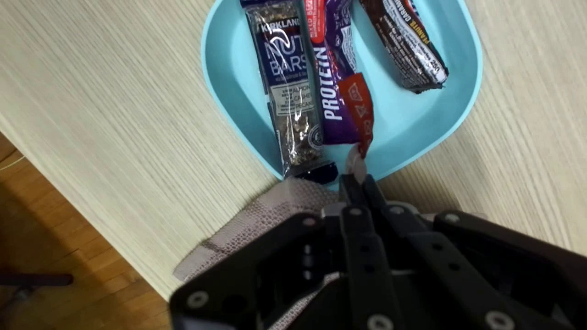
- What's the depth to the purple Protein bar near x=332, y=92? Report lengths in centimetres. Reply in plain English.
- The depth of the purple Protein bar near x=332, y=92 is 26.0 cm.
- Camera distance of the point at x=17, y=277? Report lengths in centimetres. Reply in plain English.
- In this image, the depth of the point at x=17, y=277 is roughly 122.5 cm.
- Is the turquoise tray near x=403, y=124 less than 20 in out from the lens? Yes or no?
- yes
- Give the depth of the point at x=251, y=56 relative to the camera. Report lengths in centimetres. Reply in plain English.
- Along the camera's viewing axis, the point at x=251, y=56 is 28.5 cm out.
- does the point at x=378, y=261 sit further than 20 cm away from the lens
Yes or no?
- no
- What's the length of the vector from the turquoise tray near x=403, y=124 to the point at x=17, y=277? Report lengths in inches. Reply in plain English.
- The turquoise tray near x=403, y=124 and the point at x=17, y=277 are 59.5 in apart.
